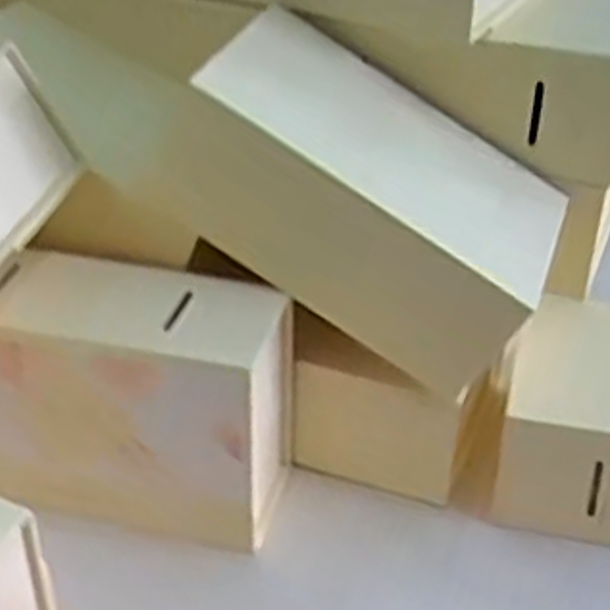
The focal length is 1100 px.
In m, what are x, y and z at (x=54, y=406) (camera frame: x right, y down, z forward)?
(-0.103, 0.042, 0.447)

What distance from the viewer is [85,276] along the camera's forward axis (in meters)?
0.457

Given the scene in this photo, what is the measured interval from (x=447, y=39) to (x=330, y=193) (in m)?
0.097

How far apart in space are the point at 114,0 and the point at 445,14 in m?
0.172

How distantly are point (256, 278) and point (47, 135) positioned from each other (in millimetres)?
105

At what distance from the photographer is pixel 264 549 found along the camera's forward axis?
1.513 ft

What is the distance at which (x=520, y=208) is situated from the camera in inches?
19.36

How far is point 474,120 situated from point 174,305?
0.152 metres

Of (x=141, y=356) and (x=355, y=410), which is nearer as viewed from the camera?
(x=141, y=356)

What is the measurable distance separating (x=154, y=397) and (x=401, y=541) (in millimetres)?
131

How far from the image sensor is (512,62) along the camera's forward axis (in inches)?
18.07

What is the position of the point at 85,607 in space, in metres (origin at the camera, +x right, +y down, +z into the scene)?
(-0.088, 0.121, 0.433)

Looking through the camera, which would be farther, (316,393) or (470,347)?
(316,393)

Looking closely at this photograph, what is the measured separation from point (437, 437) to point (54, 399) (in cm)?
16.1

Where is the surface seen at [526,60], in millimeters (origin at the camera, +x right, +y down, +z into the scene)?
(91, -100, 461)

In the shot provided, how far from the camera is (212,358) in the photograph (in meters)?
0.415

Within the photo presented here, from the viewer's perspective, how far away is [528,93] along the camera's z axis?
1.528 ft

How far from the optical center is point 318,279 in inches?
17.20

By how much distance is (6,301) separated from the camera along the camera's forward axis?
0.441 m

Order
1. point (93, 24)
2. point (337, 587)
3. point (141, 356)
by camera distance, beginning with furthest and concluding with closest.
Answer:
point (93, 24) > point (337, 587) > point (141, 356)

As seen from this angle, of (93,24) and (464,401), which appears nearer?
(464,401)

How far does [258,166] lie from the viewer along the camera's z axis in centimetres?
41.9

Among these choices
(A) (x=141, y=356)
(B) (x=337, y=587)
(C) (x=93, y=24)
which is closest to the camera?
(A) (x=141, y=356)
